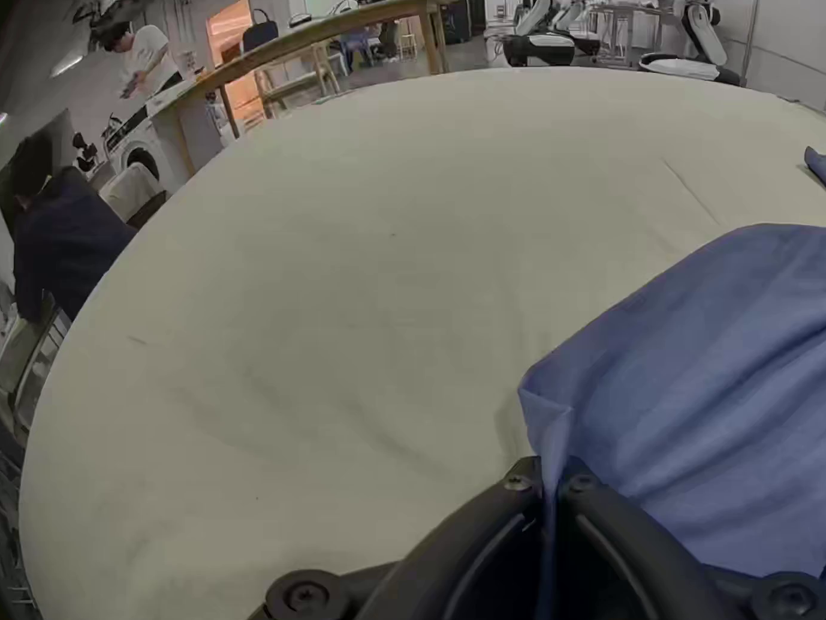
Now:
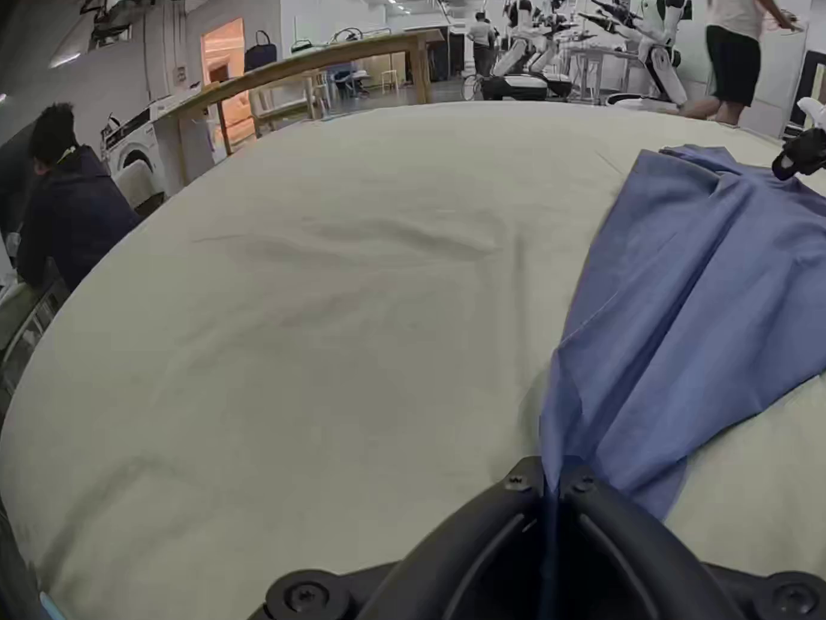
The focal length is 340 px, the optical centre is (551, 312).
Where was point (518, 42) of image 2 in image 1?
[541, 0]
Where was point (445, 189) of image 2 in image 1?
[432, 256]
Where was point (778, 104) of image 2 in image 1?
[825, 71]
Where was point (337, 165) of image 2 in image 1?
[303, 187]
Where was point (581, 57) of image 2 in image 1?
[609, 14]
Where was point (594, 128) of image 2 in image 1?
[647, 108]
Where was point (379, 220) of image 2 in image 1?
[325, 342]
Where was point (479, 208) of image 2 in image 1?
[487, 320]
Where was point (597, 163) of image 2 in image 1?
[669, 181]
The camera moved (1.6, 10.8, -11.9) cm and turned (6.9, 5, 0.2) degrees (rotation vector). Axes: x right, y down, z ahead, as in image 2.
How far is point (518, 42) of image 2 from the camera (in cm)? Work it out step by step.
Same point in image 1: (541, 0)
Lens distortion: too large to triangulate
Estimated depth ≈ 279.5 cm
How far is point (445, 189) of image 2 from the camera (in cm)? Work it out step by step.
Same point in image 1: (432, 256)
Lens distortion: too large to triangulate
Estimated depth ≈ 30.4 cm
